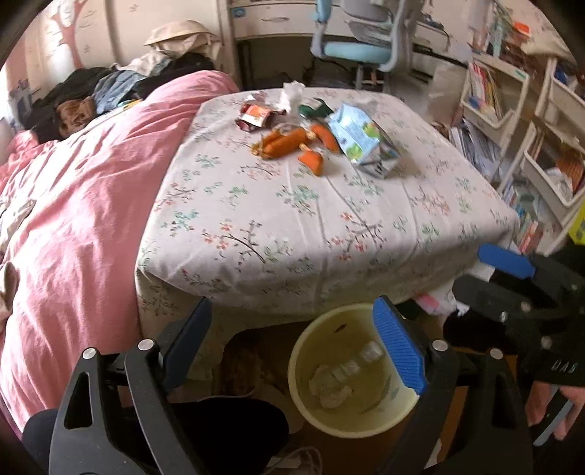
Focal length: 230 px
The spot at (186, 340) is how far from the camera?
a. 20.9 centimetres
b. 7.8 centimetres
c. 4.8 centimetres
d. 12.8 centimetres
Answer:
b. 7.8 centimetres
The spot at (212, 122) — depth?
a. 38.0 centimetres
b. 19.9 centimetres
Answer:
a. 38.0 centimetres
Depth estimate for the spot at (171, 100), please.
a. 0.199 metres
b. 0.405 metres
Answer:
b. 0.405 metres
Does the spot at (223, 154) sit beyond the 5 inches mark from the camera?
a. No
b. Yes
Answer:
b. Yes
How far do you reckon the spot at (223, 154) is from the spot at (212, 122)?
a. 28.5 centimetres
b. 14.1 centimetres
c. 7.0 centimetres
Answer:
b. 14.1 centimetres
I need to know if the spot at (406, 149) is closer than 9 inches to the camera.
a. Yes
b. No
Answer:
b. No
